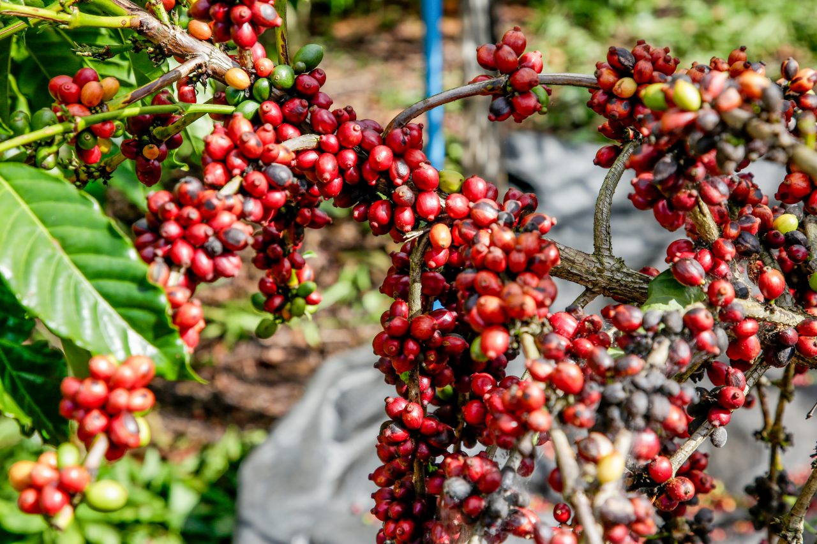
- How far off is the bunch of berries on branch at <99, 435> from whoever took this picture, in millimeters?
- I'd say 423 millimeters.
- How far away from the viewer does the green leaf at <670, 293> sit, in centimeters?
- Somewhere near 48.8 centimeters.
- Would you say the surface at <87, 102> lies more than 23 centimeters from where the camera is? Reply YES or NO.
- YES.
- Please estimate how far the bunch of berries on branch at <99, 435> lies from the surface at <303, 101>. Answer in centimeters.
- Close to 19.7 centimeters.
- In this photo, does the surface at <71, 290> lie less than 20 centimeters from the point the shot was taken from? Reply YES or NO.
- NO.
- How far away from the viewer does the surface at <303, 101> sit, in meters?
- 0.508 meters from the camera.
